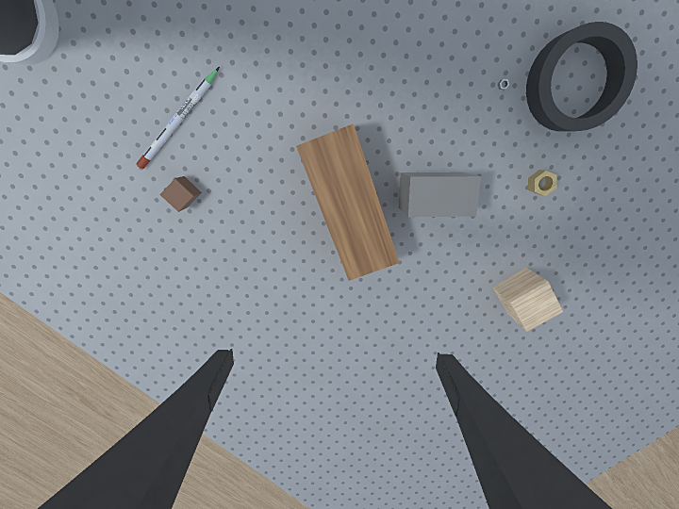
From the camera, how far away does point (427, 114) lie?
1.241 ft

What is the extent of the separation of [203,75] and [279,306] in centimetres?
27.7

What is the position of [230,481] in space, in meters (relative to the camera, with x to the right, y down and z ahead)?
(-0.439, 0.914, 1.379)

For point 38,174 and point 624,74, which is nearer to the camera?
point 624,74

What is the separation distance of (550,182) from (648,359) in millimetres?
323

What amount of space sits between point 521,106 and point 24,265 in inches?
24.06

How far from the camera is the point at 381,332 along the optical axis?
463mm

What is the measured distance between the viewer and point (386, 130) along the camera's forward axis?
15.04 inches

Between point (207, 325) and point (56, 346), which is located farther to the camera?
point (56, 346)

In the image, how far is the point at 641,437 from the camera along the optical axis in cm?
54.0

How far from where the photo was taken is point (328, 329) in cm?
45.8

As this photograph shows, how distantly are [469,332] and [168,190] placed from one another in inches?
16.28

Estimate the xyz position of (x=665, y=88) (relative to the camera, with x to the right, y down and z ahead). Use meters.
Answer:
(0.360, -0.184, 0.379)

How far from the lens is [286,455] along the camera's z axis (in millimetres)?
525

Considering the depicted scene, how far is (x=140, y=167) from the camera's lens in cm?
37.6

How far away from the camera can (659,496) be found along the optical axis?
1.50m

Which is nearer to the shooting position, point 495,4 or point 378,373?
point 495,4
